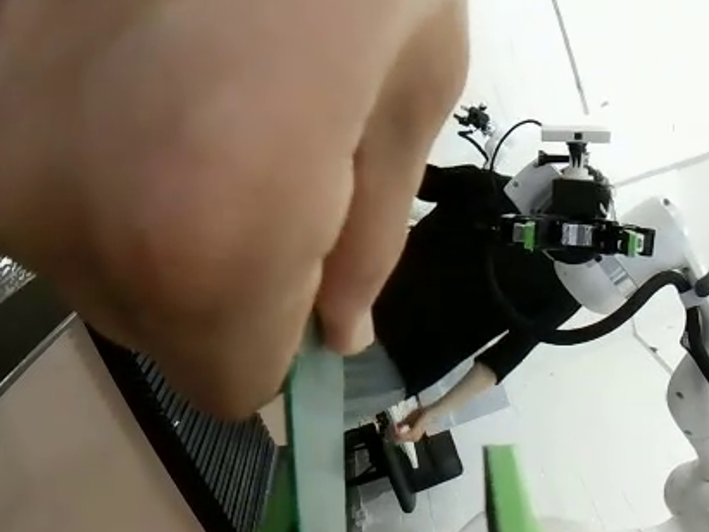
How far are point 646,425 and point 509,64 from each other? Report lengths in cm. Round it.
roughly 265 cm
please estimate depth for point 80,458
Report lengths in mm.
roughly 346 mm
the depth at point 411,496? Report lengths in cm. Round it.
roughly 312 cm
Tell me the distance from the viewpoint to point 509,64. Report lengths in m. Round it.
roughly 3.97 m
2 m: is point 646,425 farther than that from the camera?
yes
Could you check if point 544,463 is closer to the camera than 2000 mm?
no
